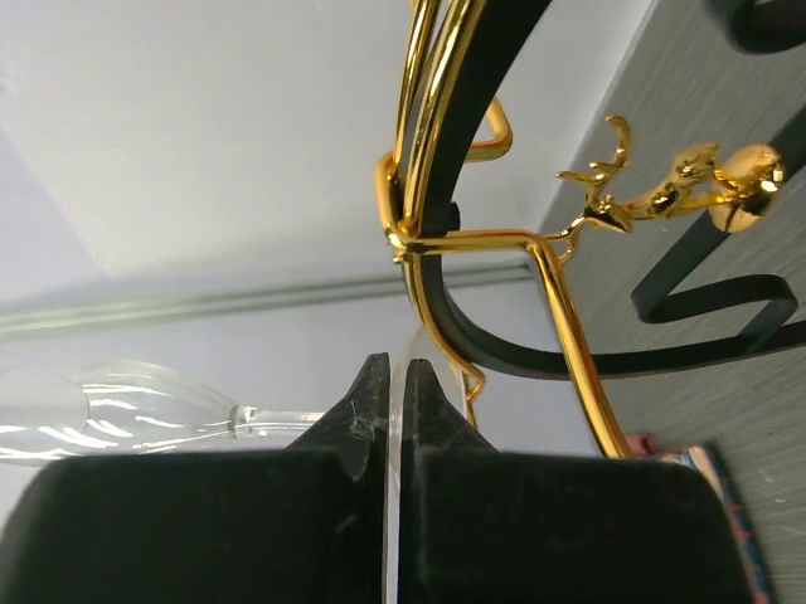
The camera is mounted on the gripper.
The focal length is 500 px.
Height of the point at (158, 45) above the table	41.4 cm
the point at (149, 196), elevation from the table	48.6 cm
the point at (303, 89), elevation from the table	30.0 cm
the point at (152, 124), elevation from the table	44.7 cm
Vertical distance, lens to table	29.6 cm
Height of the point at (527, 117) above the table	5.9 cm
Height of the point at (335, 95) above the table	27.0 cm
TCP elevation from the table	28.0 cm
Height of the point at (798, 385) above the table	0.0 cm
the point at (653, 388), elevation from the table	0.0 cm
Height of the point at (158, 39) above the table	41.1 cm
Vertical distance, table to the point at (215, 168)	40.5 cm
